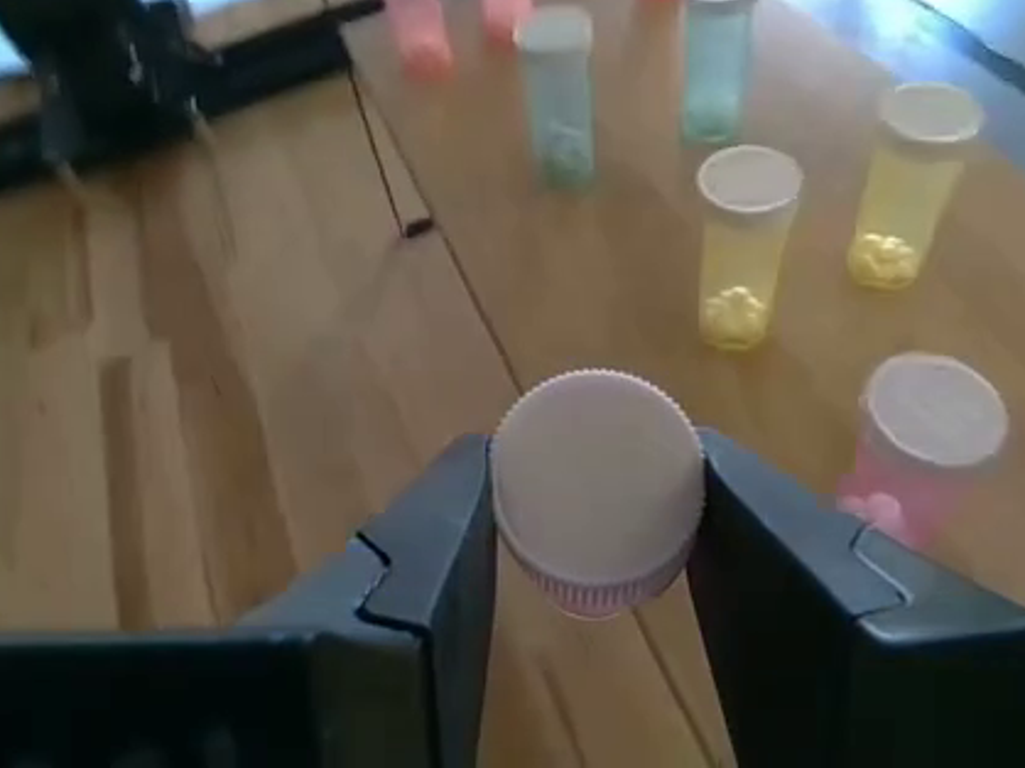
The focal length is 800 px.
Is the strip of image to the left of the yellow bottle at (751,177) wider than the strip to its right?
yes
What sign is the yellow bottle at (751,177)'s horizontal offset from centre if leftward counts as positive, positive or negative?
negative
